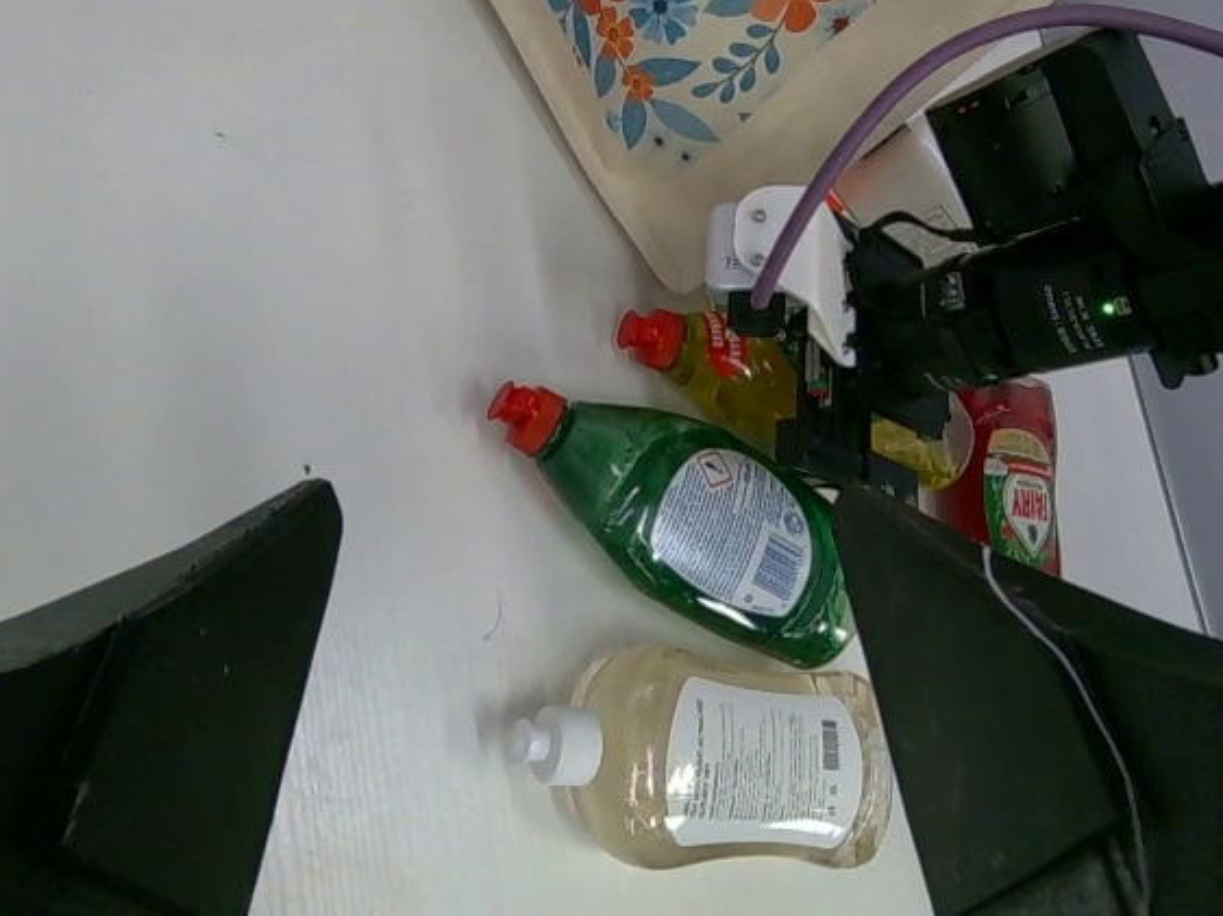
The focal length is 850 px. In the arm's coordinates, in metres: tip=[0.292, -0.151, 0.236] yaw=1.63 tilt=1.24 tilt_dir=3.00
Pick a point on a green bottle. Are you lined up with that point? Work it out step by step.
Green bottle: pixel (710, 525)
Where the gripper would land if lowered straight down: (307, 600)
Gap right in the image: about 0.166 m
Gap up in the image: about 0.040 m
Image right, in the arm's axes = (cos(yaw), sin(yaw)) = (cos(1.63), sin(1.63)) = (-0.059, 0.998)
Image up, in the arm's axes = (-sin(yaw), cos(yaw)) = (-0.998, -0.059)
Move = gap right * image right + gap up * image up = 0.166 * (-0.059, 0.998) + 0.040 * (-0.998, -0.059) = (-0.050, 0.163) m
New position = tip + move = (0.292, -0.151) + (-0.050, 0.163) = (0.242, 0.012) m
Length of the move = sqrt((-0.050)^2 + 0.163^2) = 0.170 m
Lined up (within 0.02 m)? 0.170 >= 0.02, so no
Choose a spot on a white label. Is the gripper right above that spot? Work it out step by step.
White label: pixel (762, 762)
Where the gripper would land if lowered straight down: (307, 600)
Gap right in the image: about 0.191 m
Gap up in the image: about -0.061 m
Image right, in the arm's axes = (cos(yaw), sin(yaw)) = (cos(1.63), sin(1.63)) = (-0.059, 0.998)
Image up, in the arm's axes = (-sin(yaw), cos(yaw)) = (-0.998, -0.059)
Move = gap right * image right + gap up * image up = 0.191 * (-0.059, 0.998) + (-0.061) * (-0.998, -0.059) = (0.050, 0.194) m
New position = tip + move = (0.292, -0.151) + (0.050, 0.194) = (0.342, 0.043) m
Length of the move = sqrt(0.050^2 + 0.194^2) = 0.200 m
Lined up (within 0.02 m)? 0.200 >= 0.02, so no
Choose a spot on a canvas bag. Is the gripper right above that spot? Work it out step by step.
Canvas bag: pixel (703, 33)
Where the gripper would land if lowered straight down: (307, 600)
Gap right in the image: about 0.124 m
Gap up in the image: about 0.255 m
Image right, in the arm's axes = (cos(yaw), sin(yaw)) = (cos(1.63), sin(1.63)) = (-0.059, 0.998)
Image up, in the arm's axes = (-sin(yaw), cos(yaw)) = (-0.998, -0.059)
Move = gap right * image right + gap up * image up = 0.124 * (-0.059, 0.998) + 0.255 * (-0.998, -0.059) = (-0.262, 0.109) m
New position = tip + move = (0.292, -0.151) + (-0.262, 0.109) = (0.030, -0.042) m
Length of the move = sqrt((-0.262)^2 + 0.109^2) = 0.284 m
Lined up (within 0.02 m)? 0.284 >= 0.02, so no
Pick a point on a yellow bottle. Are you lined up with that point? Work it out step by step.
Yellow bottle: pixel (690, 762)
Where the gripper would land if lowered straight down: (307, 600)
Gap right in the image: about 0.152 m
Gap up in the image: about -0.060 m
Image right, in the arm's axes = (cos(yaw), sin(yaw)) = (cos(1.63), sin(1.63)) = (-0.059, 0.998)
Image up, in the arm's axes = (-sin(yaw), cos(yaw)) = (-0.998, -0.059)
Move = gap right * image right + gap up * image up = 0.152 * (-0.059, 0.998) + (-0.060) * (-0.998, -0.059) = (0.051, 0.155) m
New position = tip + move = (0.292, -0.151) + (0.051, 0.155) = (0.343, 0.004) m
Length of the move = sqrt(0.051^2 + 0.155^2) = 0.163 m
Lined up (within 0.02 m)? 0.163 >= 0.02, so no
